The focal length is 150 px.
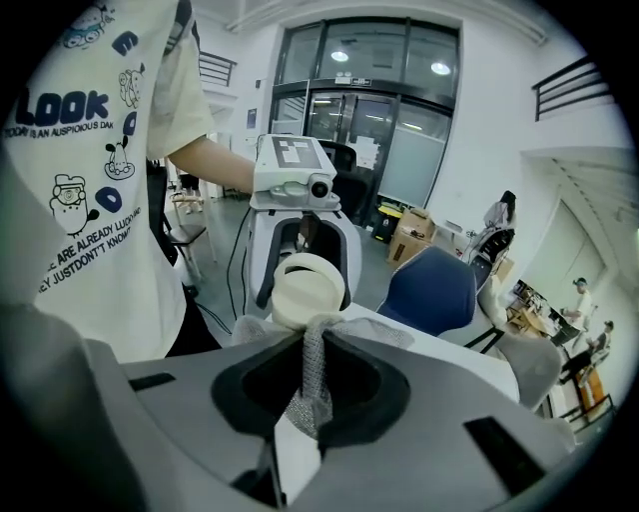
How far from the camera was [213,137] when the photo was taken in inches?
99.39

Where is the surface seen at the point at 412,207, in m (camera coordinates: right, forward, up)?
(1.700, 2.299, 0.903)

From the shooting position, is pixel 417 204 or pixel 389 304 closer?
pixel 389 304

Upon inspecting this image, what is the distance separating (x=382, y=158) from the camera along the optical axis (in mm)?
2130

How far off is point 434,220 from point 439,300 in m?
1.760

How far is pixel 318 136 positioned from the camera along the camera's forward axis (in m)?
2.416

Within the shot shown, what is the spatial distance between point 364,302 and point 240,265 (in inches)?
53.93

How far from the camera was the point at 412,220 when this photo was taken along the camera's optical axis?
1.921 m

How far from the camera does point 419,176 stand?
6.628 feet

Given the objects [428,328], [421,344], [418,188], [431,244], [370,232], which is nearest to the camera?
[421,344]

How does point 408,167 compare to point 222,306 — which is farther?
point 408,167

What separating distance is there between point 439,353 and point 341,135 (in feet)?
10.270

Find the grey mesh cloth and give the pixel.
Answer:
[308,385]

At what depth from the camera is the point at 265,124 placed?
2.492m

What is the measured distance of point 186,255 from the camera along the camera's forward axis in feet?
4.309

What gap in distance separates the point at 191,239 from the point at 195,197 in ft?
1.397

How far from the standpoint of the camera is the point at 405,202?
232.2cm

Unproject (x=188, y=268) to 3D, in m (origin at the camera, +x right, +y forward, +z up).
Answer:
(-1.285, 1.246, -0.095)
